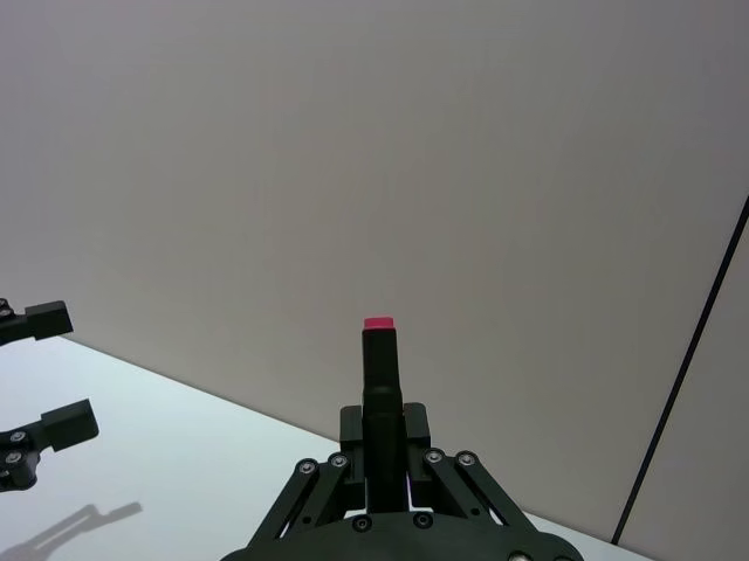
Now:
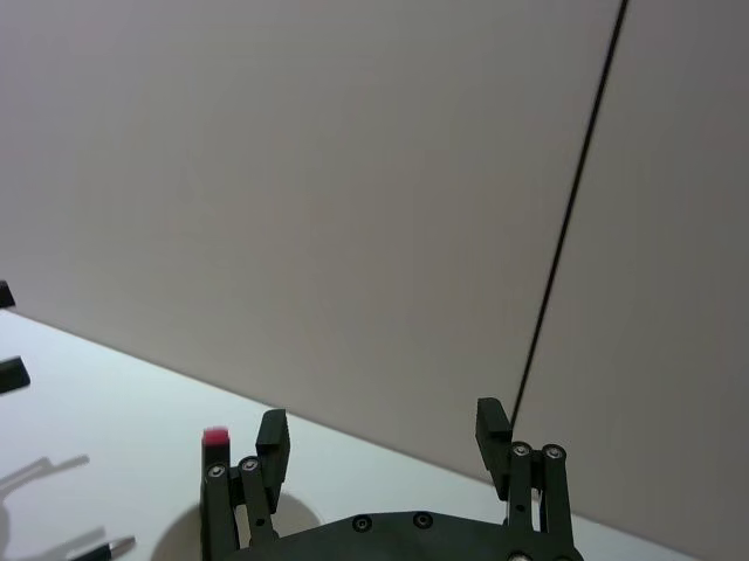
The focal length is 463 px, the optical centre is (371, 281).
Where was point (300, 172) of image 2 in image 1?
[395, 176]
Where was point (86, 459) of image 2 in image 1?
[137, 508]
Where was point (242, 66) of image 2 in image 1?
[333, 54]
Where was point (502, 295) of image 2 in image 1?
[643, 320]
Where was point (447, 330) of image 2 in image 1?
[568, 360]
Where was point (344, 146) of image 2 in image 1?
[455, 145]
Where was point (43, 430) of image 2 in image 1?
[87, 471]
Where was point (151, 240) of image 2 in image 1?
[208, 255]
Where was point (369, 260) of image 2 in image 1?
[474, 278]
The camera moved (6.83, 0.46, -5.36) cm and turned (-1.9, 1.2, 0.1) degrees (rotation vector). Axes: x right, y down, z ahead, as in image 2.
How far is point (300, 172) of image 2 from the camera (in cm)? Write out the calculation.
Match in image 1: (395, 176)
Lens distortion: small
Without the rotation = (395, 176) rotated by (1.9, -1.2, -0.1) degrees = (385, 160)
Shift in x = 385 - 300 = 85 px
Pixels from centre = 385 - 371 = 14 px
Depth = (focal length * move right - pixels from centre * move ahead) / shift = (463 * 6.83 - 14 * (-5.36)) / 85 = (3162.29 - (-75.04)) / 85 = 3237.33 / 85 = 38.1 cm
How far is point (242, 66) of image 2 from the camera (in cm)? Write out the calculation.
Match in image 1: (333, 54)
Lens distortion: small
Without the rotation = (333, 54) rotated by (1.9, -1.2, -0.1) degrees = (322, 34)
Shift in x = 322 - 242 = 80 px
Pixels from centre = 322 - 371 = -49 px
Depth = (focal length * move right - pixels from centre * move ahead) / shift = (463 * 6.83 - (-49) * (-5.36)) / 80 = (3162.29 - 262.64) / 80 = 2899.65 / 80 = 36.2 cm
